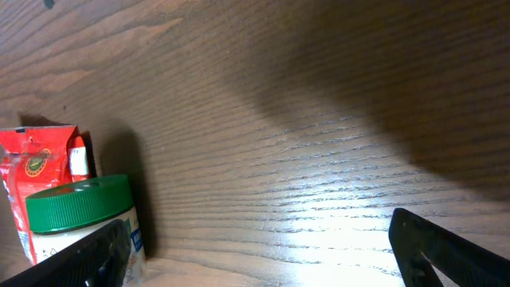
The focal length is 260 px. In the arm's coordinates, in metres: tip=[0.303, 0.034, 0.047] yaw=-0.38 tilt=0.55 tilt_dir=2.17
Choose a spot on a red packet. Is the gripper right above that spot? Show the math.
Red packet: at (43, 163)
Where the gripper would land: (301, 190)
Offset right in the image ≈ -0.231 m
Offset up in the image ≈ -0.004 m
Image right, in the arm's axes = (cos(yaw), sin(yaw)) = (cos(-0.38), sin(-0.38)) = (0.929, -0.371)
Image up, in the arm's axes = (-sin(yaw), cos(yaw)) = (0.371, 0.929)
Move = offset right × image right + offset up × image up = -0.231 × (0.929, -0.371) + (-0.004) × (0.371, 0.929) = (-0.216, 0.082) m
New position = tip + move = (0.303, 0.034) + (-0.216, 0.082) = (0.087, 0.116) m
Length of the move = √((-0.216)² + 0.082²) = 0.231 m
Lined up (within 0.02 m)? 0.231 ≥ 0.02, so no
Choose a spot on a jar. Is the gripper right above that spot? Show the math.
Jar: at (73, 208)
Where the gripper would land: (301, 190)
Offset right in the image ≈ -0.136 m
Offset up in the image ≈ -0.019 m
Image right, in the arm's axes = (cos(yaw), sin(yaw)) = (cos(-0.38), sin(-0.38)) = (0.929, -0.371)
Image up, in the arm's axes = (-sin(yaw), cos(yaw)) = (0.371, 0.929)
Move = offset right × image right + offset up × image up = -0.136 × (0.929, -0.371) + (-0.019) × (0.371, 0.929) = (-0.133, 0.033) m
New position = tip + move = (0.303, 0.034) + (-0.133, 0.033) = (0.170, 0.067) m
Length of the move = √((-0.133)² + 0.033²) = 0.137 m
Lined up (within 0.02 m)? 0.137 ≥ 0.02, so no
